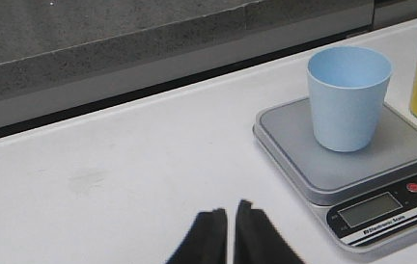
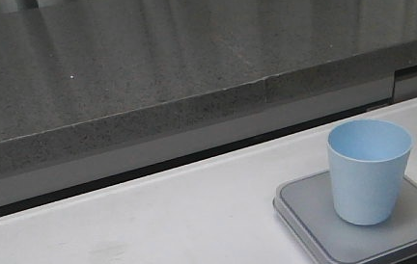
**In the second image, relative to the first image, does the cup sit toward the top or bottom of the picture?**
Bottom.

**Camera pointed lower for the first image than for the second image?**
Yes.

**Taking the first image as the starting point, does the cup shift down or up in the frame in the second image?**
Down.

